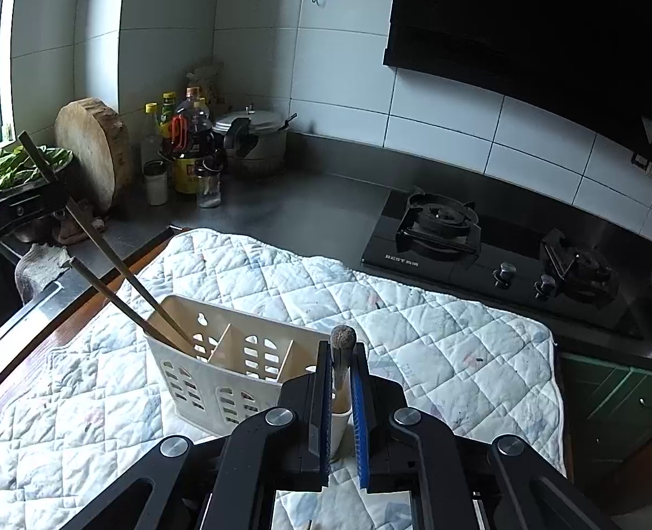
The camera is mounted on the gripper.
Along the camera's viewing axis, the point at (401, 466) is 6.3 cm out.
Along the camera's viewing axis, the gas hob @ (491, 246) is 83.3 cm out.
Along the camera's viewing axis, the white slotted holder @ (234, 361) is 32.5 cm out.
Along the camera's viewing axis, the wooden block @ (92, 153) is 63.4 cm out.
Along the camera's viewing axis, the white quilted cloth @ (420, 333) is 50.4 cm out.
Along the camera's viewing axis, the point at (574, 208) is 87.4 cm out.
